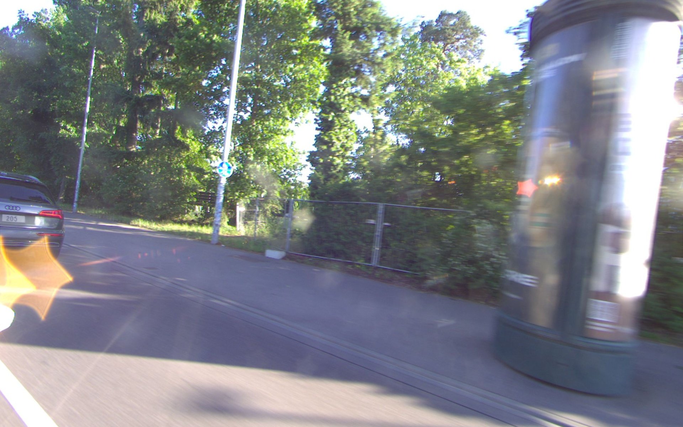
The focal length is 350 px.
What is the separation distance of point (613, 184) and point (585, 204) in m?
0.35

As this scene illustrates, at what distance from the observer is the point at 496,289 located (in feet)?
26.8

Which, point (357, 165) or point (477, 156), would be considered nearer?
point (477, 156)

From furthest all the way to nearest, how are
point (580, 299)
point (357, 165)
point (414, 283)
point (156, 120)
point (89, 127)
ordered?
point (89, 127) → point (156, 120) → point (357, 165) → point (414, 283) → point (580, 299)

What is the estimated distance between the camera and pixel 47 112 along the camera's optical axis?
25.5 meters

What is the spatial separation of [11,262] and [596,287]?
9.82m

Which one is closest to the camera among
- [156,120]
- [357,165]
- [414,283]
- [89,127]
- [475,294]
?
[475,294]

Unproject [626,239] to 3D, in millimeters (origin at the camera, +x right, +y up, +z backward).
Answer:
(3085, -172, -3822)

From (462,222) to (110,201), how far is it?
20.8m

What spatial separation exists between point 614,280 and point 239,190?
622 inches

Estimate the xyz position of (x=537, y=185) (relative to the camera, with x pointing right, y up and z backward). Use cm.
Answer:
(238, 45, -429)

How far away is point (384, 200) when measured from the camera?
10948mm

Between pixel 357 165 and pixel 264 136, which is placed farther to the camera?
pixel 264 136

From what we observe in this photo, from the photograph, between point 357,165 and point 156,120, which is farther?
point 156,120

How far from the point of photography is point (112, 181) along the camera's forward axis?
21.4m

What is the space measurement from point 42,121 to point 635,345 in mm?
37899

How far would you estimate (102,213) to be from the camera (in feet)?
73.5

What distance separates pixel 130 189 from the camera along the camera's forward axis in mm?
20542

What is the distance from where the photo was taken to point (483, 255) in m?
8.17

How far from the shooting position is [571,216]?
3.93 metres

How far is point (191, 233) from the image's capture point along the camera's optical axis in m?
16.2

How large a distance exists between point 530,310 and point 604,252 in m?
0.99

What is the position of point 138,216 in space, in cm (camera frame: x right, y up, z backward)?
(-1275, 38, -2190)
